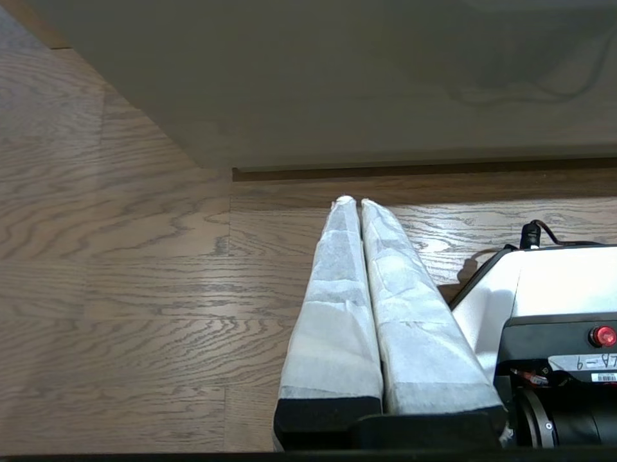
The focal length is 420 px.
Check the photo: how much farther is the spot at (122,399) than the spot at (567,249) (centimeters)? Answer in JSON.
=> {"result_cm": 26.3}
Check the photo: how much farther is the spot at (42,270) than the spot at (556,421) (centimeters)? Answer in JSON.
=> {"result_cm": 35.1}
Check the photo: how much farther is the spot at (277,153) than the spot at (500,320) (centimeters)? Answer in JSON.
=> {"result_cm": 20.4}
Quick check: how far is the spot at (556,421) from the spot at (277,153) (centimeters)? Answer in JSON.
=> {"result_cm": 59.8}
how far away is the spot at (461,230) from the camera in this shot
In centimeters, please. Answer in JSON.
=> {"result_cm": 83.8}
What's the distance between the spot at (567,249) and the spot at (500,320) (centimeters)? Answer in JSON.
=> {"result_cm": 14.1}
Using depth, how far is the spot at (42,270) from the spot at (461,230) (centimeters)? Answer in JSON.
=> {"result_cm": 88.3}
